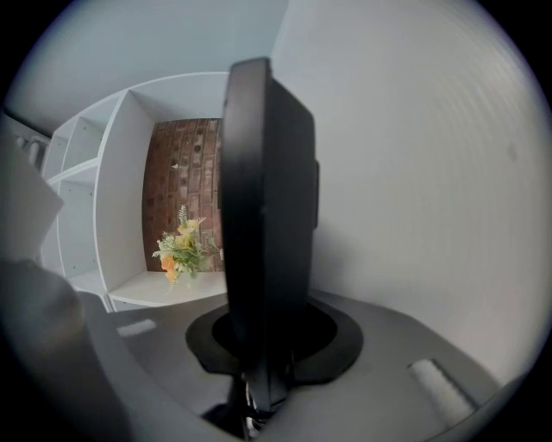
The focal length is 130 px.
Measured from the camera, the point at (x=172, y=244) is 27 cm away.
As the crow flies, the brick wall at pixel (x=186, y=163) to the point at (x=200, y=251) is 47 cm.
The distance between the lens and the brick wall at pixel (x=186, y=163) is 51 cm.
Measured from the camera, the point at (x=203, y=187) is 54 cm away.
